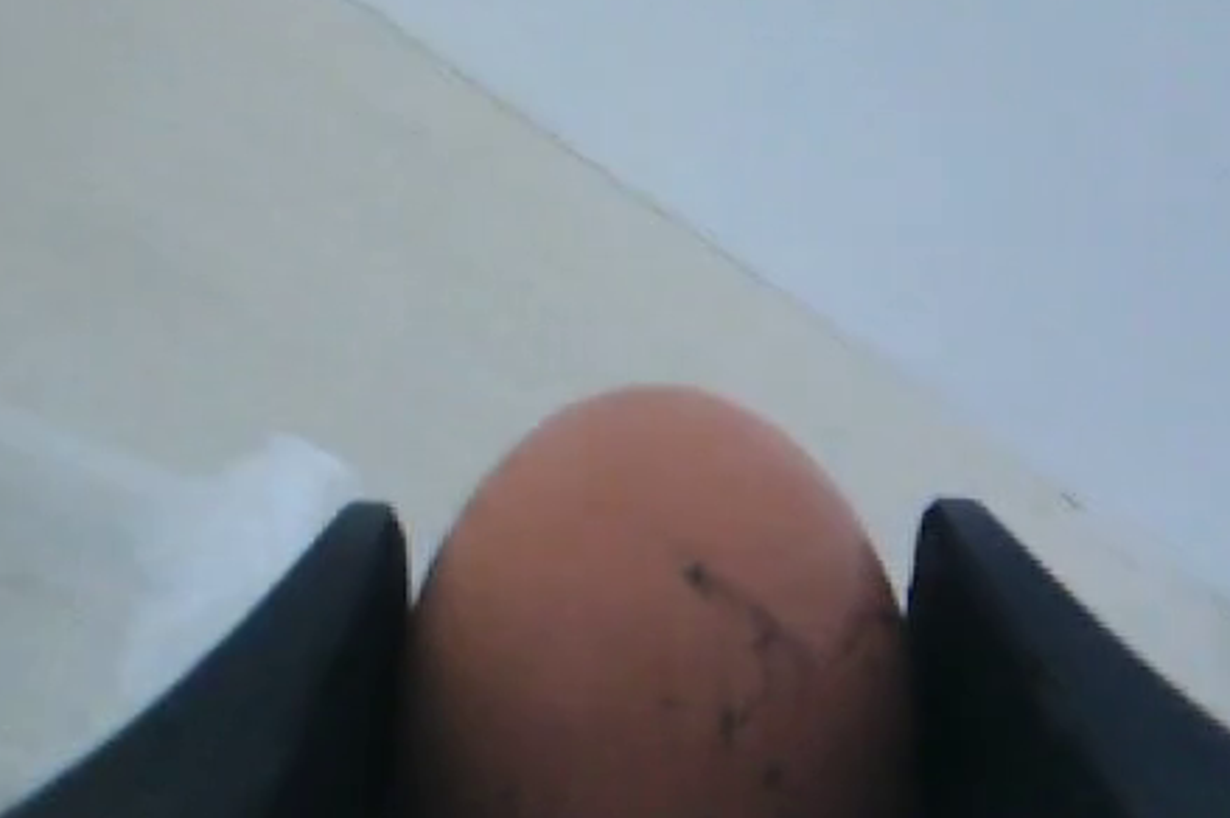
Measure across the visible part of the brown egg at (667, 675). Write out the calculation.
True span ≈ 3.8 cm
Endpoints: (404, 675), (909, 675)
Span in the image = 909 − 404 = 505 px
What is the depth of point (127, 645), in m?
0.339
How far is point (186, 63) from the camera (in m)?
0.437
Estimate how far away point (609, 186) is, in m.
0.585
